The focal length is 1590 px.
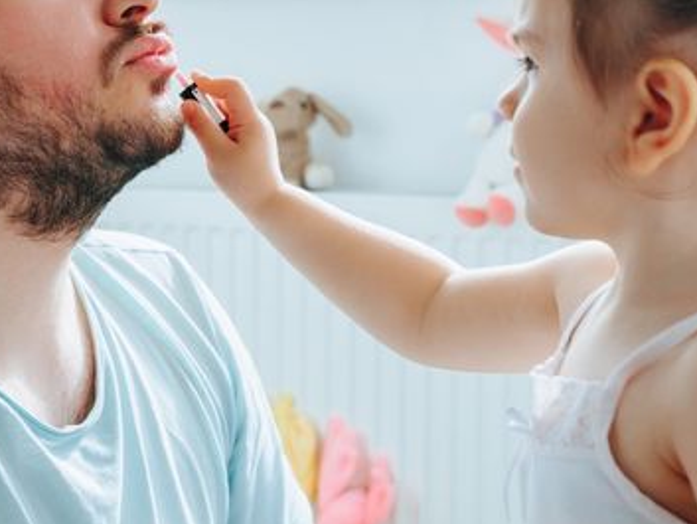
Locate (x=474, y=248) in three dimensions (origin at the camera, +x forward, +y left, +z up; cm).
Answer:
(217, -17, 2)

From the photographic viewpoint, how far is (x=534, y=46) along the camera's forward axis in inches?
38.1

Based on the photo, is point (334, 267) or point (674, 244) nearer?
point (674, 244)

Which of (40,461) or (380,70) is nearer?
(40,461)

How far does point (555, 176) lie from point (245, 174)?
1.10 feet

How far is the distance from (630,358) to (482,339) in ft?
0.86

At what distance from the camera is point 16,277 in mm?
1044

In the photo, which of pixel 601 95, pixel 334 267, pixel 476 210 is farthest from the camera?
pixel 476 210

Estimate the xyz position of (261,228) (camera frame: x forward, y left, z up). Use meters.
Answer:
(1.27, 0.07, 0.03)

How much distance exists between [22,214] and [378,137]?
4.42 feet

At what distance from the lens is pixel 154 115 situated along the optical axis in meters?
1.10

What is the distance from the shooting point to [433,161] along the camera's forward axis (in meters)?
2.34

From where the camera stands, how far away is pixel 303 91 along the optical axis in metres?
2.34

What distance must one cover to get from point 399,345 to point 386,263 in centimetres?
6

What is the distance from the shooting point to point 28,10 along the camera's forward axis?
1.08m

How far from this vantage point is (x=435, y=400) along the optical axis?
224 cm

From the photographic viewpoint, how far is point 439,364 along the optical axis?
4.02 feet

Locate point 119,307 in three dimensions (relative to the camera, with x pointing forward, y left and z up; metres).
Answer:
(1.16, 0.17, -0.03)

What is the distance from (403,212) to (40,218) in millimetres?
1212

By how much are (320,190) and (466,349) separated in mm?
1162

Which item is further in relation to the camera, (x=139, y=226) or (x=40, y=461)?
(x=139, y=226)

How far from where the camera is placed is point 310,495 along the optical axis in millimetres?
2277

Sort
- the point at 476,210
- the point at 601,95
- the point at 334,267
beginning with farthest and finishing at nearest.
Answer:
the point at 476,210
the point at 334,267
the point at 601,95
